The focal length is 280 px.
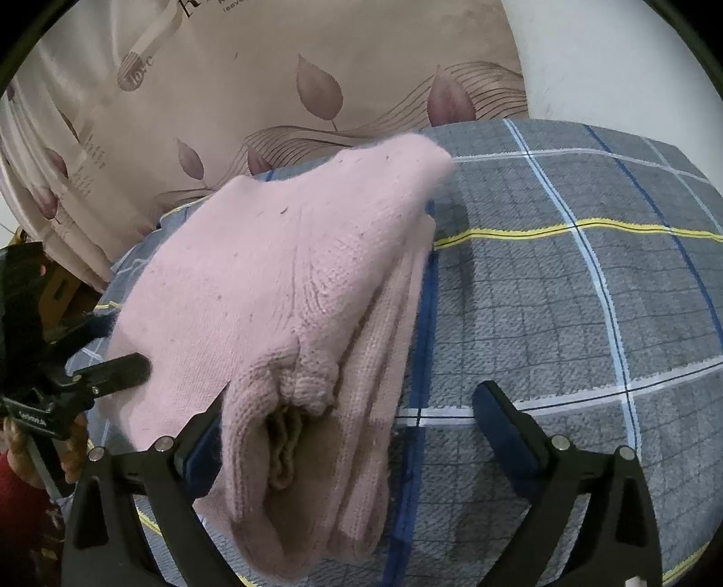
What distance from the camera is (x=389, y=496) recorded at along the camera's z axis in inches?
3.76

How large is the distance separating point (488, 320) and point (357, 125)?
290 millimetres

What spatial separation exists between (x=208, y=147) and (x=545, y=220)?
46.9 cm

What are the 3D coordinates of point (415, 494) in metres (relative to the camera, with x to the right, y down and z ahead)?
(0.022, 0.077, 0.094)

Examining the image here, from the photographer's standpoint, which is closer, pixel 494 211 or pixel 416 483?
pixel 416 483

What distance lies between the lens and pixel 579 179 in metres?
0.163

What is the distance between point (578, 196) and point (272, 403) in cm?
24.1

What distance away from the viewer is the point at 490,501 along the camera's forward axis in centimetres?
8.1

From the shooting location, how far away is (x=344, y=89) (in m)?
0.249

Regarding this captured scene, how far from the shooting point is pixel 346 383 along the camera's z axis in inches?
3.58

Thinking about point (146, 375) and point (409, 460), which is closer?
point (409, 460)

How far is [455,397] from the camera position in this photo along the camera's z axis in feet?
0.375

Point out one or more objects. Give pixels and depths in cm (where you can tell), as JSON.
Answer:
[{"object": "grey plaid bedcover", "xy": [564, 289], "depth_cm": 12.4}, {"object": "beige leaf-print cushion", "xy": [279, 68]}]

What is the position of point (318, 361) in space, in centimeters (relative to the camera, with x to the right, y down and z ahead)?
(-1.3, 1.7, 8.5)

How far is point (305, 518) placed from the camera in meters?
0.073

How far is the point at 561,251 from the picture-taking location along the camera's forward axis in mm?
138

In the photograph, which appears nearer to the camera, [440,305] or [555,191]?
[440,305]

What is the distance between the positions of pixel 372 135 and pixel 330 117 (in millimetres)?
57
